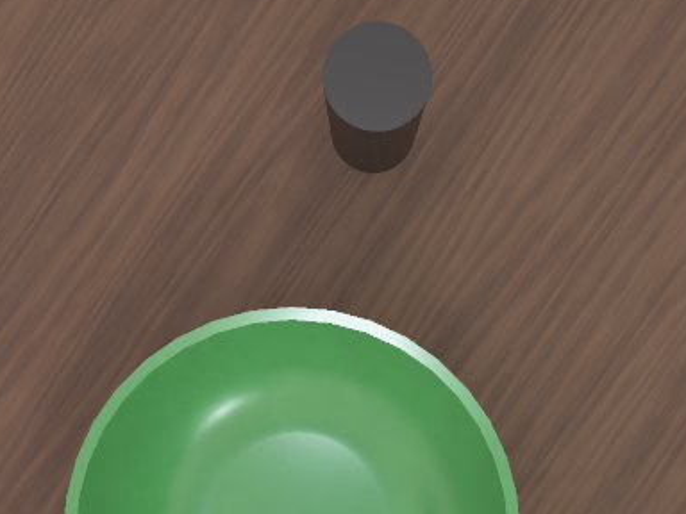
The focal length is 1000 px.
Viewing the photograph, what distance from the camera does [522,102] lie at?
271 mm

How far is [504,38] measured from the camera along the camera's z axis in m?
0.272

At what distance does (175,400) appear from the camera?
0.254 m

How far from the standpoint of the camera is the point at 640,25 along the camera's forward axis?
0.272 meters

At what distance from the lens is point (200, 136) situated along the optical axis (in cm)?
27.2

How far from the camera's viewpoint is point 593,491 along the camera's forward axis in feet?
0.872

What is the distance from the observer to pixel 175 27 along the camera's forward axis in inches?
10.79

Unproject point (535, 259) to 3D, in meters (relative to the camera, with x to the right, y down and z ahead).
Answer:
(0.052, 0.001, 0.269)

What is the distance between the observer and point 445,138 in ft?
0.890

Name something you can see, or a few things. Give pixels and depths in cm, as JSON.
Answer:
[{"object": "bowl", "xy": [243, 498], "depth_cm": 26.3}, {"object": "cylinder", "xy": [376, 93], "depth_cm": 20.7}]

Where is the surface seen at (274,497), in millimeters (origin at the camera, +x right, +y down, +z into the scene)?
(-18, 64, 263)

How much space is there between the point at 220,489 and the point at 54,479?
0.149ft
